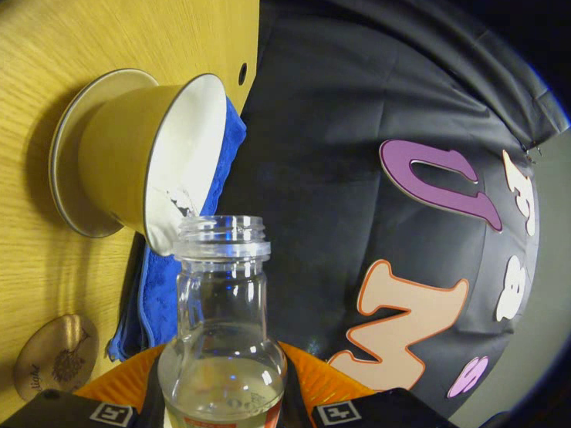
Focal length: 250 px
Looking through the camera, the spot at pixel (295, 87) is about 47.6 centimetres away.
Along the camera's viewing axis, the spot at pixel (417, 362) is 43.8 centimetres out.
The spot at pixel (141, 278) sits 20.2 centimetres from the camera.
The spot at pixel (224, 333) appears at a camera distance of 8.9 centimetres.
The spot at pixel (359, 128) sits 49.3 centimetres from the camera.
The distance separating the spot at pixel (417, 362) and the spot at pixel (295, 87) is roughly 76.1 centimetres.
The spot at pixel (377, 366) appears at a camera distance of 42.8 centimetres.
